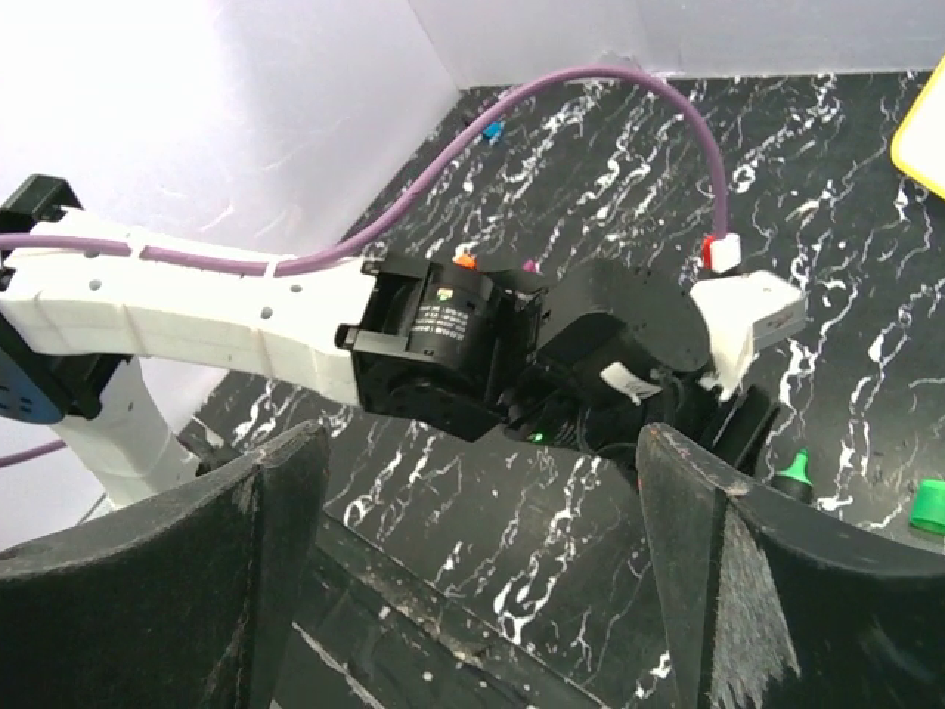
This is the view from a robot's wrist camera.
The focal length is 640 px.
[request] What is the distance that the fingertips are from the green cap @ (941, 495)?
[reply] Around 39.9 centimeters
